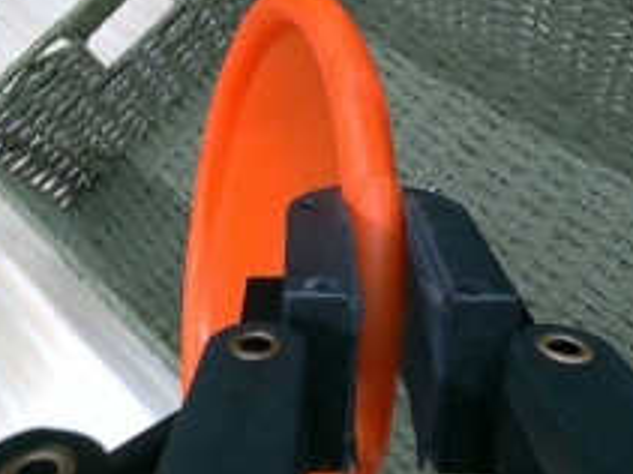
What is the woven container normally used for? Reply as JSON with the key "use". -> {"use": "holding and storing items"}
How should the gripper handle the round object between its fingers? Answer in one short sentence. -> Keep a firm, steady grip on its rim so it doesn't slip or twist.
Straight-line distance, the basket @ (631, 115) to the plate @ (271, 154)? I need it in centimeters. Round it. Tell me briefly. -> roughly 24 cm
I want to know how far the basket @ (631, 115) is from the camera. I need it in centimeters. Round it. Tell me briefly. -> I'd estimate 36 cm.
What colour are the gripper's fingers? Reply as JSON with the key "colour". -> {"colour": "black"}
